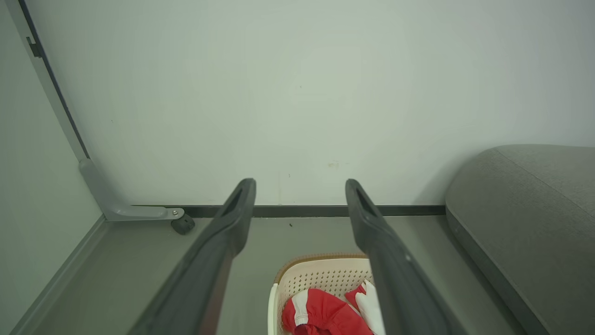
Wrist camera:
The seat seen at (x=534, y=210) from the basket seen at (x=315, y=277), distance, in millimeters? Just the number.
495
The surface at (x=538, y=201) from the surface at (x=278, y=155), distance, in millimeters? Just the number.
603
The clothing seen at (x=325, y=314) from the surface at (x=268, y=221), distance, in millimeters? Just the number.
341
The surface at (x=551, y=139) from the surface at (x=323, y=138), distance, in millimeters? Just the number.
708
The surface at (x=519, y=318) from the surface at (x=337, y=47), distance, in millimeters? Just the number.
750
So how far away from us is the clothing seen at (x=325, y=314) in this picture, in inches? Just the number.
18
